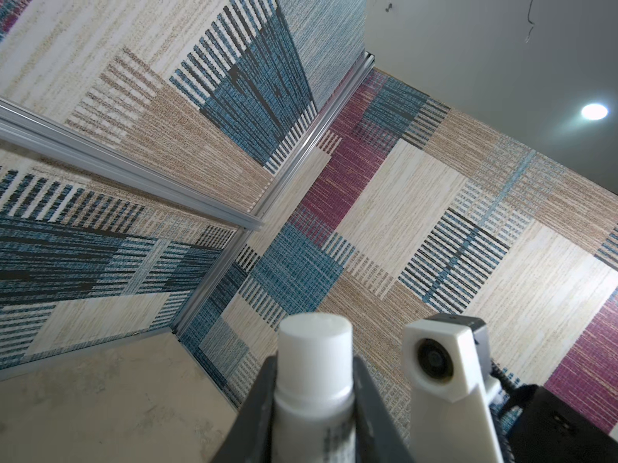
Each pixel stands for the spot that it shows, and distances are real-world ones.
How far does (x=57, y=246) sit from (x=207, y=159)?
0.891 feet

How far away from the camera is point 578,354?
1.801ft

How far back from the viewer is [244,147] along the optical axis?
1.946ft

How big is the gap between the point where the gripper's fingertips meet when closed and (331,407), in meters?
0.03

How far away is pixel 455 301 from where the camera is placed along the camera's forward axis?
2.034 feet

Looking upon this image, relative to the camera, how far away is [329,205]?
2.415ft

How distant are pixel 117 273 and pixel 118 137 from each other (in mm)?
280

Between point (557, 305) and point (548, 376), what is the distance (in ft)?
0.47

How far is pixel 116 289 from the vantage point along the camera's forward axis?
0.56 m

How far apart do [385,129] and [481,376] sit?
2.239 feet

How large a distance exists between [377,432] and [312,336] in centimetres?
2.6

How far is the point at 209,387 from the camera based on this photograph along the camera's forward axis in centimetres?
68.2

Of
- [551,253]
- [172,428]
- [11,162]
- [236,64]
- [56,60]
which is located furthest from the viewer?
[551,253]

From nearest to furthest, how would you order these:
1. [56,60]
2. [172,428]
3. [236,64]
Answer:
[56,60]
[236,64]
[172,428]

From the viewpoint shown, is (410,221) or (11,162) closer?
(11,162)

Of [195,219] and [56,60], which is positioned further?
[195,219]

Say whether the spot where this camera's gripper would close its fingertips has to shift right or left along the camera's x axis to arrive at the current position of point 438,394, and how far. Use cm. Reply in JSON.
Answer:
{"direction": "right", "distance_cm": 6.9}

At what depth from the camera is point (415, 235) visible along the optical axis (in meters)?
0.66

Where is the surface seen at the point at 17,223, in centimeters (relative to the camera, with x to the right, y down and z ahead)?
(-38.9, -1.1, 35.6)

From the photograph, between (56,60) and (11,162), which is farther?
(11,162)

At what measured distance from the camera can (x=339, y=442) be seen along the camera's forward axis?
0.236 ft

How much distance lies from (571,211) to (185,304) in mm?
1012

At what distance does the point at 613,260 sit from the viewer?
1.793 feet

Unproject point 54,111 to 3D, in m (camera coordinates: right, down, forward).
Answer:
(-0.301, -0.134, 0.311)

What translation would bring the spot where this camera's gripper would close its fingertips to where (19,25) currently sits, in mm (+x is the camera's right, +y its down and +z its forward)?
(-280, -234, 154)

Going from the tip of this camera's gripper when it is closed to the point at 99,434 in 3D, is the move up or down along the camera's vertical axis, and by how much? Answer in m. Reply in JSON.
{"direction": "down", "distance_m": 0.267}

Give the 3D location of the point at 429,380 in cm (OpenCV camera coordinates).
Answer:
(6.8, 7.8, 14.7)
